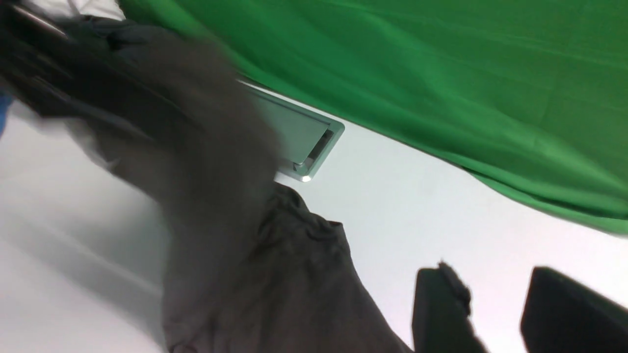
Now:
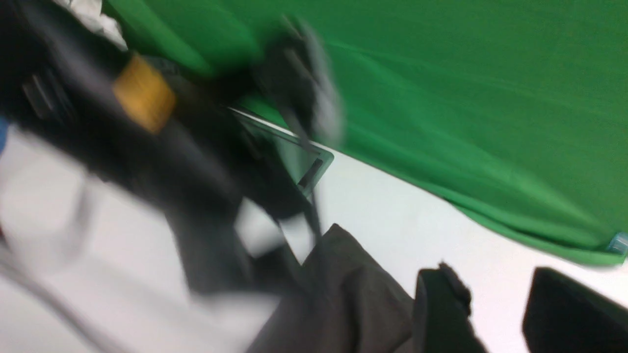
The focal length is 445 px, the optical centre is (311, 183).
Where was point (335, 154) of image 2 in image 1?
[346, 124]
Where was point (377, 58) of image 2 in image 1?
[388, 17]
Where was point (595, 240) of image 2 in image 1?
[626, 208]
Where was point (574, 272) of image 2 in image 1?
[604, 242]
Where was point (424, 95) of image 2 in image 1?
[440, 57]
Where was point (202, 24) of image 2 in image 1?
out of view
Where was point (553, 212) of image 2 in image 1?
[582, 178]
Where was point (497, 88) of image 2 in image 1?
[522, 45]
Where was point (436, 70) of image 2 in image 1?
[453, 27]
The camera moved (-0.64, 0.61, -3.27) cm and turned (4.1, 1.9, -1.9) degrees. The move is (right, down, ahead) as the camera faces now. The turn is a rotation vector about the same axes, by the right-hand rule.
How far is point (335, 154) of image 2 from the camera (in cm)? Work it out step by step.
Same point in image 1: (346, 124)
Lens distortion: small
Without the rotation = (346, 124) rotated by (-4.1, -1.9, 1.9) degrees = (332, 157)
Parallax in x = 332 - 335 = -3 px, too small to triangulate
Depth by eye: about 65.7 cm
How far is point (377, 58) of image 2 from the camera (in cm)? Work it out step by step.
Same point in image 1: (388, 17)
Lens distortion: small
Without the rotation = (388, 17) rotated by (-4.1, -1.9, 1.9) degrees = (376, 55)
Parallax in y = 55 - 58 = -3 px, too small to triangulate
Depth by eye: about 54.6 cm
